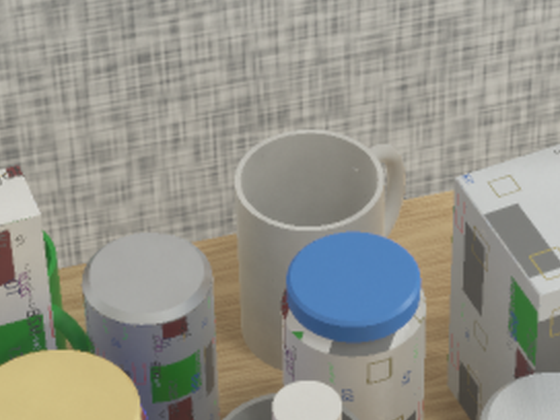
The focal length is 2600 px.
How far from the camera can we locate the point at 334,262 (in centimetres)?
128.2

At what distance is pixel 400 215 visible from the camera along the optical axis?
4.979ft

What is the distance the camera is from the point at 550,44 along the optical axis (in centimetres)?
182.6

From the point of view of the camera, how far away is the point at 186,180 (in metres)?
1.822

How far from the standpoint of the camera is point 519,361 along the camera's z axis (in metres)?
1.302

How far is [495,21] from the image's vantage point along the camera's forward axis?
179.8cm
